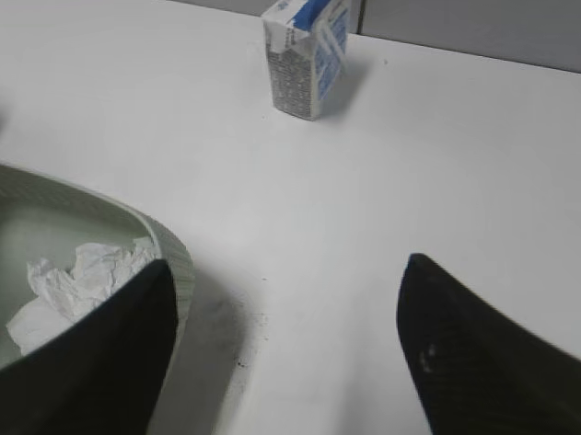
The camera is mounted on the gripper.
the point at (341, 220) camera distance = 363 millimetres
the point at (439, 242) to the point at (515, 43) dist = 186 millimetres
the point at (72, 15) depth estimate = 471 millimetres
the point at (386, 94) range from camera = 396 millimetres
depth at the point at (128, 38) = 451 millimetres
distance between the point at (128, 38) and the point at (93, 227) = 204 millimetres
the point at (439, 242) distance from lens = 352 millimetres
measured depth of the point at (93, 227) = 373 millimetres
